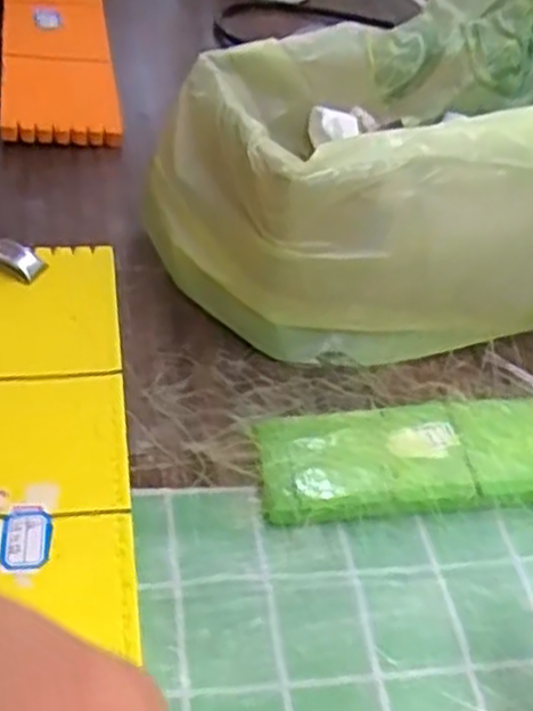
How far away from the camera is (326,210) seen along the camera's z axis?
39.5cm

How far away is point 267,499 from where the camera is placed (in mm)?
376

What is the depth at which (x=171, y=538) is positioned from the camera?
36.1 cm

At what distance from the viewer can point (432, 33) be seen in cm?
52.4

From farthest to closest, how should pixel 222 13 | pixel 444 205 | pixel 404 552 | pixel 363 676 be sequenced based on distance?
1. pixel 222 13
2. pixel 444 205
3. pixel 404 552
4. pixel 363 676

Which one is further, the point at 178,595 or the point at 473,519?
the point at 473,519

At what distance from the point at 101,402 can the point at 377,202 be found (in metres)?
0.163

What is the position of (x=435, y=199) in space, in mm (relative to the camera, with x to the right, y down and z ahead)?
(82, -74, 406)

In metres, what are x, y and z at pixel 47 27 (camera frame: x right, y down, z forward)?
(-0.178, -0.263, 0.679)

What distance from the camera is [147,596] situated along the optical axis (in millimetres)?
339

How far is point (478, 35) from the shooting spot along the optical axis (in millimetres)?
523

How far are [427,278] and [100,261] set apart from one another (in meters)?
0.184

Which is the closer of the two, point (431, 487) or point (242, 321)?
point (431, 487)

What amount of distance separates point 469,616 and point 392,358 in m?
0.156

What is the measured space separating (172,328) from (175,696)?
21.6cm

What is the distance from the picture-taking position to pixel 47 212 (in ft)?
1.732

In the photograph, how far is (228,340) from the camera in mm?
454

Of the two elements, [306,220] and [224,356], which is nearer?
[306,220]

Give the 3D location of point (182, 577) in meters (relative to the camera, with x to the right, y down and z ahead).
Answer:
(-0.036, 0.094, 0.345)

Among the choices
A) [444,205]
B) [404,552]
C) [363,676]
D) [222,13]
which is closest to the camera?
[363,676]

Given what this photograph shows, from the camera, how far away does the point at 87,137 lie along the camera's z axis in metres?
0.580

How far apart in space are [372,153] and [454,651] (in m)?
0.227

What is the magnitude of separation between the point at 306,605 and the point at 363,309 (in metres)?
0.164
